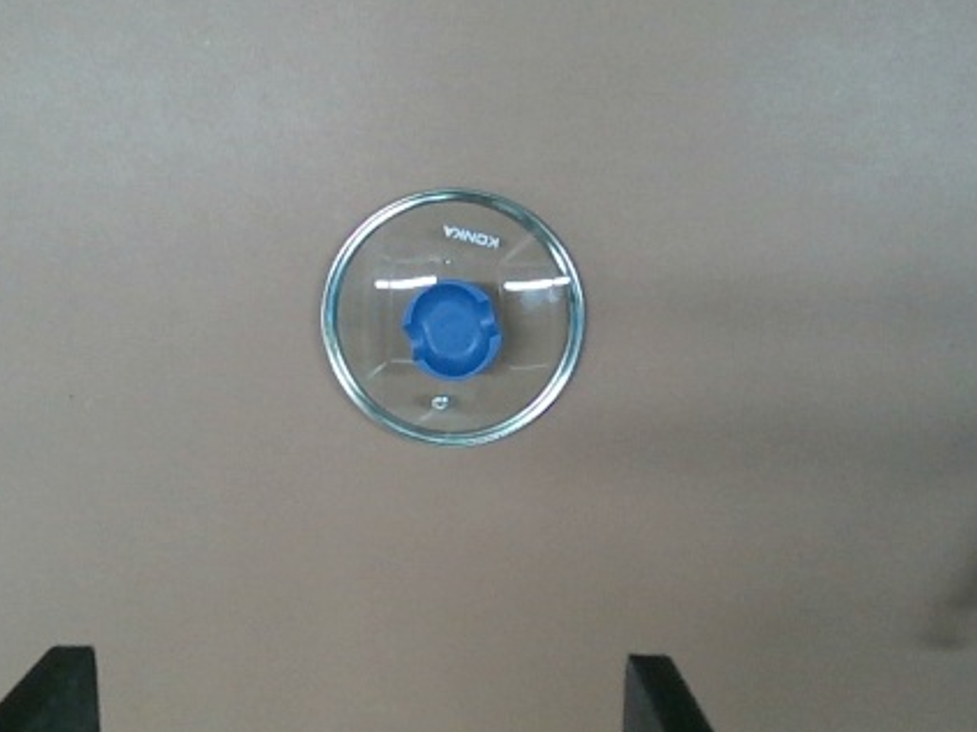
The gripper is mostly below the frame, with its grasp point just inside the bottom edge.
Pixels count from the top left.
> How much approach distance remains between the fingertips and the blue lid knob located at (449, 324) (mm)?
390mm
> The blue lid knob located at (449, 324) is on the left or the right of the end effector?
right
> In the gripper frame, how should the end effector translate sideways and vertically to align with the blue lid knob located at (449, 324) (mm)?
right: 28mm; up: 55mm
